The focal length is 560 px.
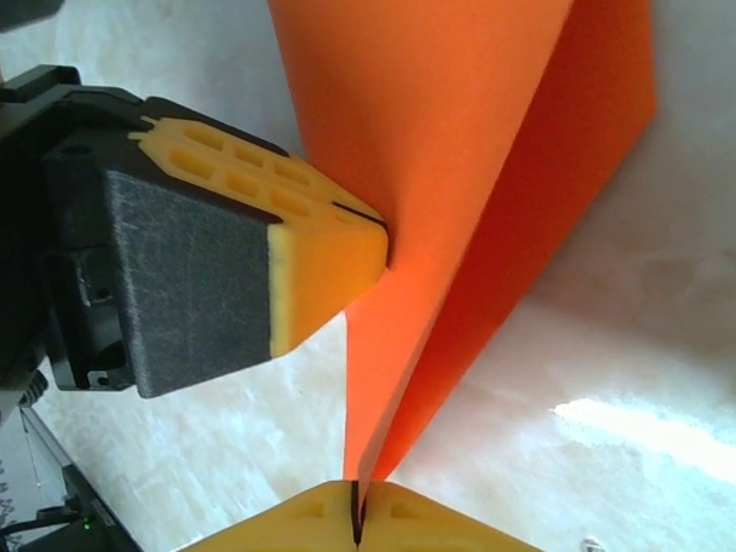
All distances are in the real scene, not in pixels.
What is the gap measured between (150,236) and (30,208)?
0.027 metres

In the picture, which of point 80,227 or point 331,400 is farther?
point 331,400

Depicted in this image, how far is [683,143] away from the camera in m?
0.096

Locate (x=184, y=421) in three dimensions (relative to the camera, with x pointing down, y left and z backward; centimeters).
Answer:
(7.6, 9.6, -28.9)

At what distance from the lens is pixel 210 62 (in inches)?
7.75

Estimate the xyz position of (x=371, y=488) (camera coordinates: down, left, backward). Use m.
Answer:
(0.033, -0.001, -0.085)

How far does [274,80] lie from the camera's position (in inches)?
6.82

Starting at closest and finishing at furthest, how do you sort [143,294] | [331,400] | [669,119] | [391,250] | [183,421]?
[669,119], [143,294], [391,250], [331,400], [183,421]

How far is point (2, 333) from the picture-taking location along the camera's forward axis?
0.107 m

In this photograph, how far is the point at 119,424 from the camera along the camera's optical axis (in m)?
0.382

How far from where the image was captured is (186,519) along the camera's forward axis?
324 mm

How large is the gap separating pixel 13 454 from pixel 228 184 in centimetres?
75.1

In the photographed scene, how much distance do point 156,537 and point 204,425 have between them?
0.166 meters

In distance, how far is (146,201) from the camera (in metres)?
0.108

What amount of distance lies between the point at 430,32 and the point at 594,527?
0.381 ft

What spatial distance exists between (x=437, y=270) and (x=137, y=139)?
74 millimetres

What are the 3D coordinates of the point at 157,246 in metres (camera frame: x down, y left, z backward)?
(-0.006, 0.042, -0.112)

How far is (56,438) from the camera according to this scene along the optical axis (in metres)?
0.563

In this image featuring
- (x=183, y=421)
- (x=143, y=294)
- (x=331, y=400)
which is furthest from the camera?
(x=183, y=421)

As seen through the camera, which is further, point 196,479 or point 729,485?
point 196,479

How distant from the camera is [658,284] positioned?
10.4 centimetres

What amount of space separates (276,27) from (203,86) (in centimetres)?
5.0

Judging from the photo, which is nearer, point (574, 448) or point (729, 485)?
point (729, 485)
